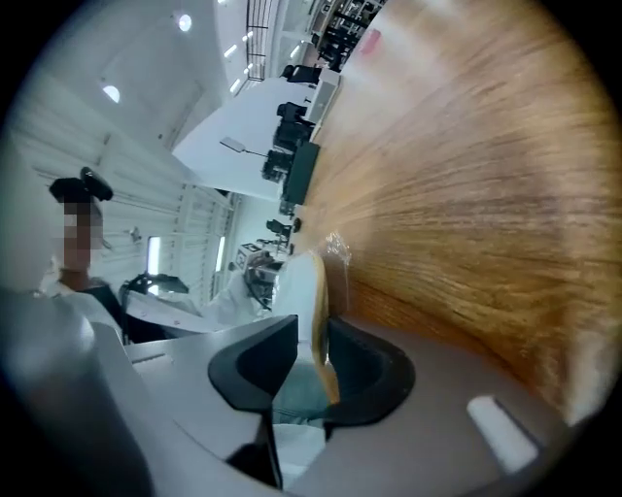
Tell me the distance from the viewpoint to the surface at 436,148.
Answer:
In this image, the depth of the surface at 436,148 is roughly 7.2 cm.
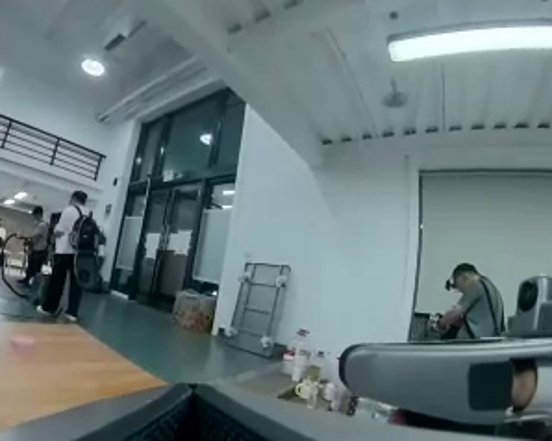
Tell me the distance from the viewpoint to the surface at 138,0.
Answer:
In this image, the depth of the surface at 138,0 is roughly 138.8 cm.
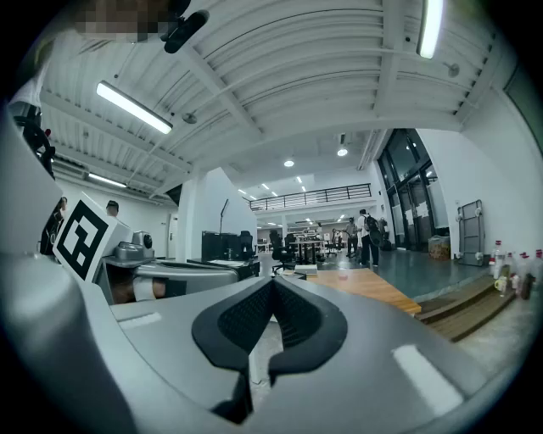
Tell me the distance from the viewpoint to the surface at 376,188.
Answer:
In this image, the depth of the surface at 376,188 is roughly 572.8 cm.
